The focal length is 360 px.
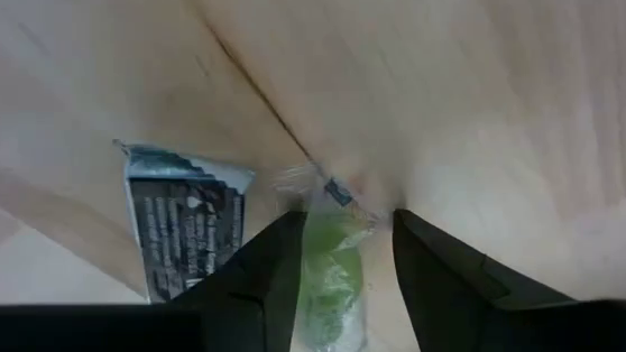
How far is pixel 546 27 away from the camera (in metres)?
0.074

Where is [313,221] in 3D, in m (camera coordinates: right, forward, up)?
(0.000, 0.106, -0.013)

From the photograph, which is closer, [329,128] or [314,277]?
[329,128]

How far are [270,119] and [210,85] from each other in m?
0.016

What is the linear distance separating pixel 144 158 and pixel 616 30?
4.40 inches

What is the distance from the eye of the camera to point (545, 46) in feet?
0.250

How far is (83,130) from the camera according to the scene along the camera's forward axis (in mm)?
90

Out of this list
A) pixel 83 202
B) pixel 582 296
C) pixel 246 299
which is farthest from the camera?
pixel 582 296

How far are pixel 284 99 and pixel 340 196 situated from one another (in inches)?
1.28

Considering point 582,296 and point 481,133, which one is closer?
point 481,133

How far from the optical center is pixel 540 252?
0.379ft

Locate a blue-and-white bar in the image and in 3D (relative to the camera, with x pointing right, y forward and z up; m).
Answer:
(184, 232), at (-0.036, 0.102, -0.016)

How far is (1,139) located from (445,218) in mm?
120

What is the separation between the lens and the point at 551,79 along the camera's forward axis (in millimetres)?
81

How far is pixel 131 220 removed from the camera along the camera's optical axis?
0.107m

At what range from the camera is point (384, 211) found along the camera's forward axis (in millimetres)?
105

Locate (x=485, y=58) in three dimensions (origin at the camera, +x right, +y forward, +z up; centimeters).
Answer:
(3.8, 7.8, 2.6)

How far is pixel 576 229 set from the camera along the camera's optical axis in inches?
4.30
